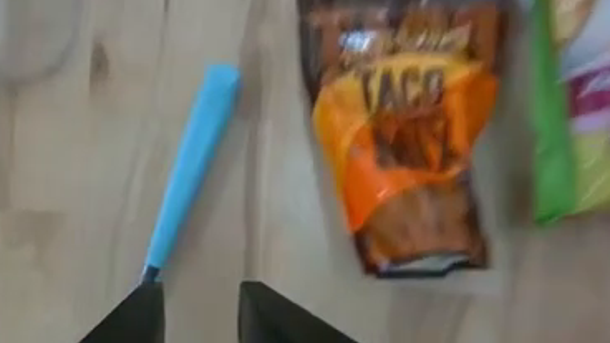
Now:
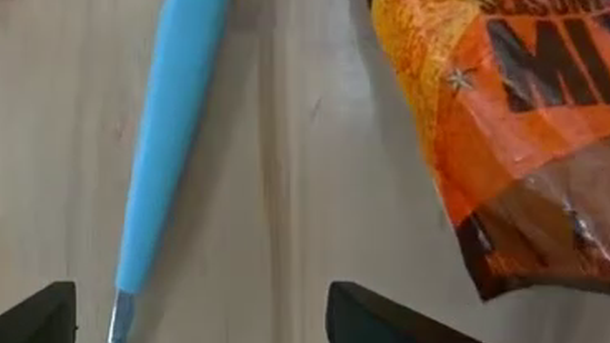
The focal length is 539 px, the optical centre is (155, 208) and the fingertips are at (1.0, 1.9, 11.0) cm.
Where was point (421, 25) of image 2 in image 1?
[339, 124]
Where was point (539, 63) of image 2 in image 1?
[395, 147]
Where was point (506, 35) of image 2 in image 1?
[380, 132]
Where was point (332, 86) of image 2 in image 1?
[289, 153]
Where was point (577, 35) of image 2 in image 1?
[415, 137]
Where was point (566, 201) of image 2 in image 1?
[404, 214]
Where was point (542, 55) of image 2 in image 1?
[397, 144]
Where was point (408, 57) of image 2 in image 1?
[331, 139]
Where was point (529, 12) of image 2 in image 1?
[392, 123]
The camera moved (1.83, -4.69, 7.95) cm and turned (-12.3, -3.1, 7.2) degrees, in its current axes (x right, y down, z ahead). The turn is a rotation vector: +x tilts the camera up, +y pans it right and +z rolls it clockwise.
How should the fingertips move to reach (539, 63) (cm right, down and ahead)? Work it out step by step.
In image 1: (395, 147)
Lens distortion: small
With the camera's turn undone = (395, 147) rotated by (12.3, 3.1, -7.2) degrees = (428, -13)
Parallax in x = 428 − 539 = -111 px
Pixels from centre = 428 − 155 = 273 px
Depth = (focal length × move right − pixels from centre × move ahead) / parallax = (539 × 1.83 − 273 × 7.95) / (-111) = (986.37 − 2170.35) / (-111) = -1183.98 / (-111) = 10.7 cm
Right of the camera ≈ 7.8 cm
Down from the camera ≈ -2.9 cm
From the fingertips = (right, down, depth) − fingertips = (7.8, -2.9, 10.7) − (1.0, 1.9, 11.0) = (6.8, -4.8, -0.3) cm
Would the fingertips close on that exact spot? no
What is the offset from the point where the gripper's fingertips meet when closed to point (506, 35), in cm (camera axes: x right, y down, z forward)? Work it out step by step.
In image 1: (380, 132)
Lens distortion: small
With the camera's turn undone = (380, 132) rotated by (12.3, 3.1, -7.2) degrees = (411, -28)
Parallax in x = 411 − 506 = -95 px
Pixels from centre = 411 − 155 = 256 px
Depth = (focal length × move right − pixels from centre × move ahead) / parallax = (539 × 1.83 − 256 × 7.95) / (-95) = (986.37 − 2035.2) / (-95) = -1048.83 / (-95) = 11.0 cm
Right of the camera = (x − centre x) × depth / focal length = (506 − 155) × 11.0 / 539 = 7.2 cm
Down from the camera = (y − centre y) × depth / focal length = (35 − 208) × 11.0 / 539 = -3.5 cm
From the fingertips = (right, down, depth) − fingertips = (7.2, -3.5, 11.0) − (1.0, 1.9, 11.0) = (6.2, -5.4, 0.0) cm
Would the fingertips close on that exact spot? no
